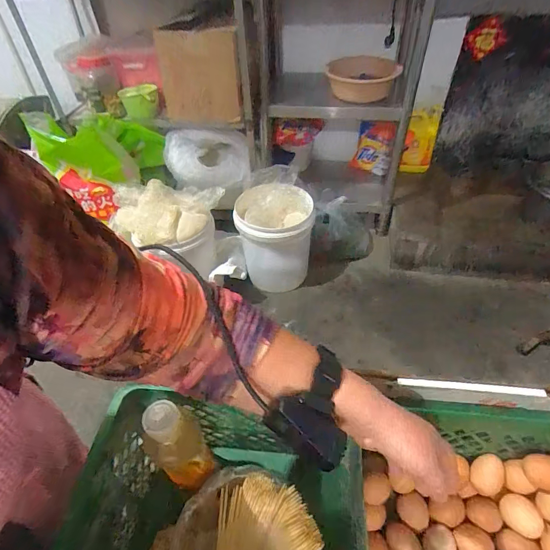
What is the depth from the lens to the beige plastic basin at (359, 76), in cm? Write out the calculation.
Edges: (325, 71), (402, 71)
Physical span across the view ≈ 30.6 cm
Span in the image = 402 − 325 = 77 px
Focal length ≈ 370 px
Distance from the camera = focal length × physical span / span in the image = 370 × 30.6 / 77 = 147.0 cm
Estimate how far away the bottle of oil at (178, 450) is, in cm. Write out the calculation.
Edges: (145, 409), (210, 476)
Physical span across the view ≈ 11.5 cm
Span in the image = √((210 − 145)² + (476 − 409)²) = 93 px
Distance from the camera = focal length × physical span / span in the image = 370 × 11.5 / 93 = 45.8 cm
